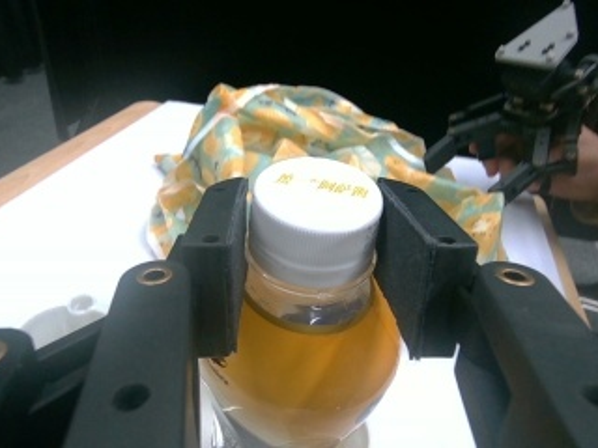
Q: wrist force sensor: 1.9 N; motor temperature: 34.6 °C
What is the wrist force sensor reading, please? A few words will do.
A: 1.9 N
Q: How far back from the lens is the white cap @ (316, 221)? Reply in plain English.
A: The camera sees the white cap @ (316, 221) at a depth of 86 mm.
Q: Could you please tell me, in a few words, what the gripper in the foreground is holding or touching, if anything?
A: A bottle with a white cap
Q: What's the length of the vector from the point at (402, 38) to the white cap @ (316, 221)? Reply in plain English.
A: Measured in 3D, the distance from the point at (402, 38) to the white cap @ (316, 221) is 1138 mm.
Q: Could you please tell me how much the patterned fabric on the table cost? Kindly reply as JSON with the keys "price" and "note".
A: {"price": null, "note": "The price of the fabric can't be told from the photo."}
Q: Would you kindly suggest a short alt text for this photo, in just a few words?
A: Gripper around a white-capped bottle of amber liquid
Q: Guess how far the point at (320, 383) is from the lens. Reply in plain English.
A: Relative to the camera, the point at (320, 383) sits at a depth of 93 mm.
